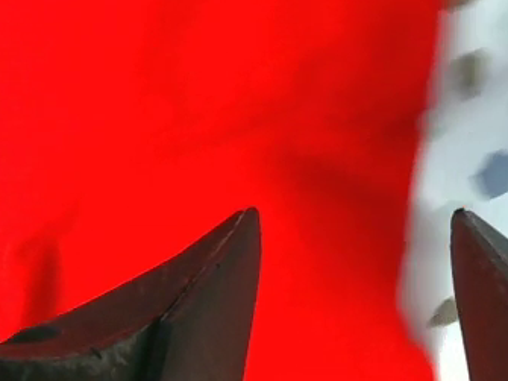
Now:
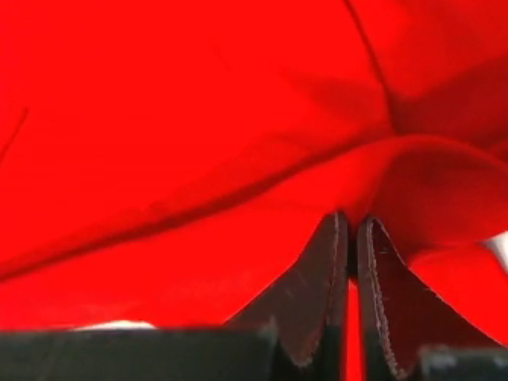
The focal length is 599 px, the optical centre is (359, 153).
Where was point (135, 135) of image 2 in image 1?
out of view
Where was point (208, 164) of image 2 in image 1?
out of view
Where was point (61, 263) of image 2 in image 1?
out of view
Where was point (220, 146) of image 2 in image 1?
out of view
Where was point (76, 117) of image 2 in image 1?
out of view
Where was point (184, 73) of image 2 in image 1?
out of view
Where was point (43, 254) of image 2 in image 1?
out of view
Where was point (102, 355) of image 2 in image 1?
on the gripper
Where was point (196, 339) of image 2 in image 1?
on the gripper
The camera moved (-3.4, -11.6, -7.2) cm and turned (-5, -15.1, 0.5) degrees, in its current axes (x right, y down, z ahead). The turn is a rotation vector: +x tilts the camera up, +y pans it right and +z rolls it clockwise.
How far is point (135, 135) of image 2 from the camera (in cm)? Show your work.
In image 1: out of view, so can't triangulate
Estimated depth ≈ 27.9 cm
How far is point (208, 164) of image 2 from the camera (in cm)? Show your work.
In image 1: out of view, so can't triangulate
Estimated depth ≈ 26.2 cm
